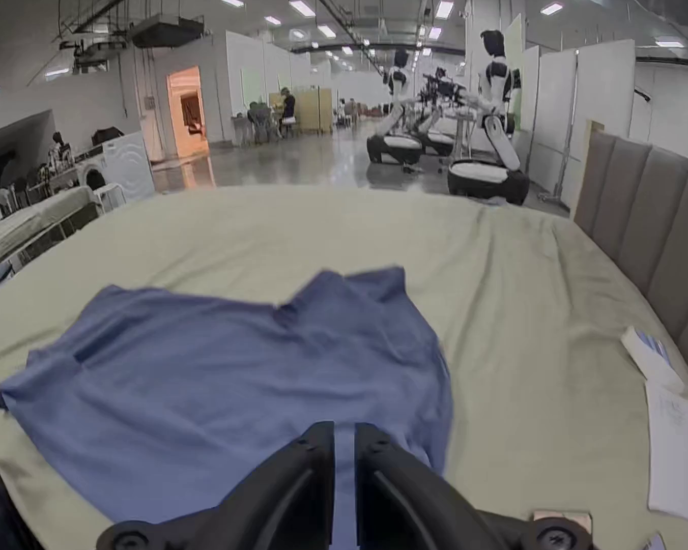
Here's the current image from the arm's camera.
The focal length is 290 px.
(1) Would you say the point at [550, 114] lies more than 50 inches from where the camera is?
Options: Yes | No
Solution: Yes
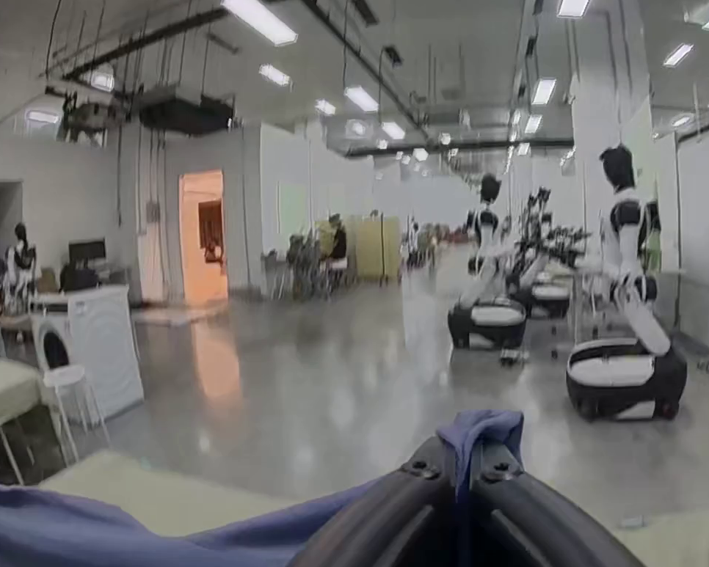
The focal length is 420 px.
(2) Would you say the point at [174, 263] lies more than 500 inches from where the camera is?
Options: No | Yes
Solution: No
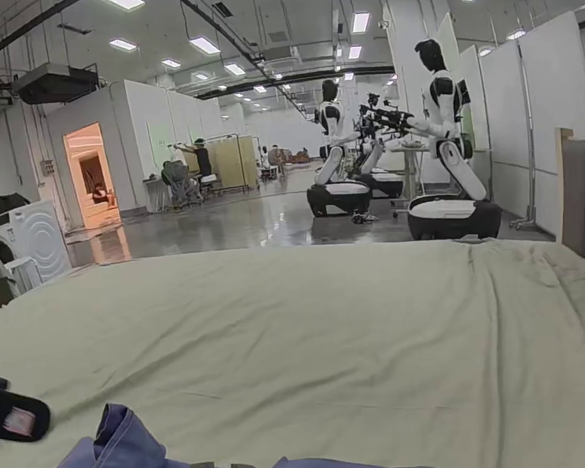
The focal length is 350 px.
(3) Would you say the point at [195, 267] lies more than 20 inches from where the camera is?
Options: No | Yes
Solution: Yes
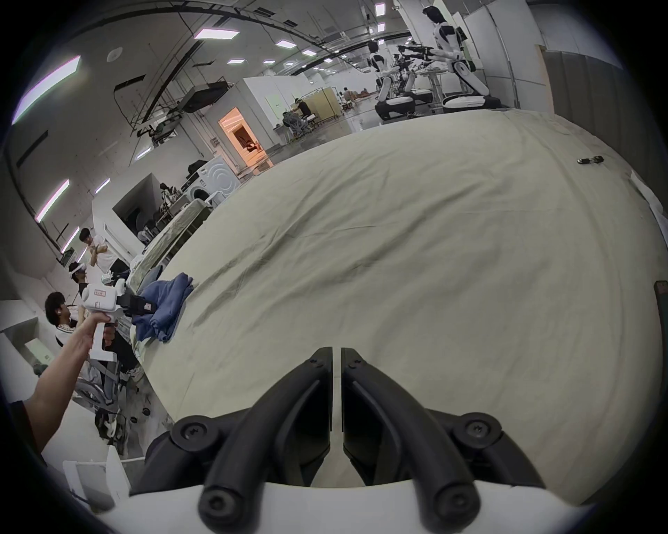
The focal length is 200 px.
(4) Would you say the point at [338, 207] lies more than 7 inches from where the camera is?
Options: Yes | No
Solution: Yes
